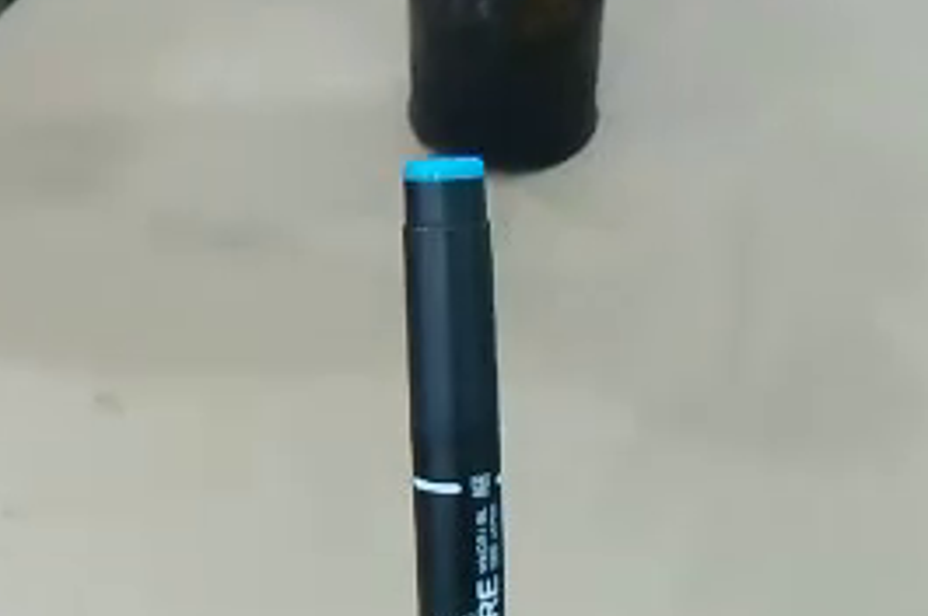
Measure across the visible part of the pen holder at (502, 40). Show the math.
True size: about 7.1 cm
Opposite edges: (411, 17), (600, 17)
Apparent size = 600 - 411 = 189 px
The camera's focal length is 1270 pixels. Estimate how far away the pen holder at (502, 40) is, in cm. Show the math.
Distance from the camera = focal length * true size / apparent size = 1270 * 7.1 / 189 = 47.7 cm
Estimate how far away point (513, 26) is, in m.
0.443
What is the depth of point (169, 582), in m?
0.411
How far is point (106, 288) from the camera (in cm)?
47.7
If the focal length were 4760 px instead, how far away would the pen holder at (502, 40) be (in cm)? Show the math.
Distance from the camera = focal length * true size / apparent size = 4760 * 7.1 / 189 = 178.8 cm
